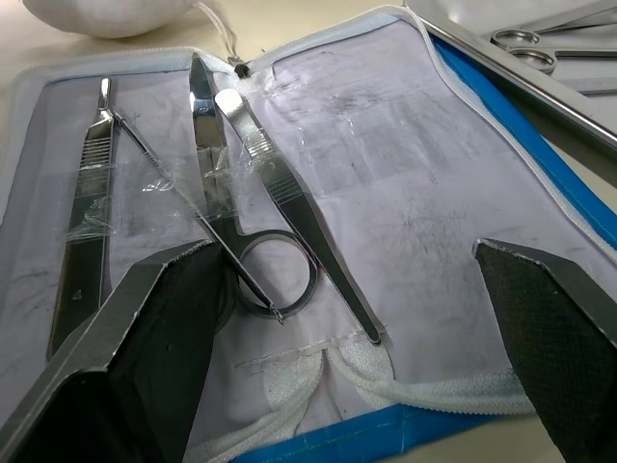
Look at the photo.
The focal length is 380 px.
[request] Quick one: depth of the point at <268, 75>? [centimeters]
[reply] It's 14.9 centimeters away.
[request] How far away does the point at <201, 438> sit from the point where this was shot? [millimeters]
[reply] I'd estimate 79 millimeters.
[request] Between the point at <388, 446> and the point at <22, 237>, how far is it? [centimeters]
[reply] About 11.1 centimeters.
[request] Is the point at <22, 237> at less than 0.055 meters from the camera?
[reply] Nope.
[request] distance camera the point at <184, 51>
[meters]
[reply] I'd say 0.156 meters.
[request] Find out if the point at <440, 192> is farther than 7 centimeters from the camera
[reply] Yep.
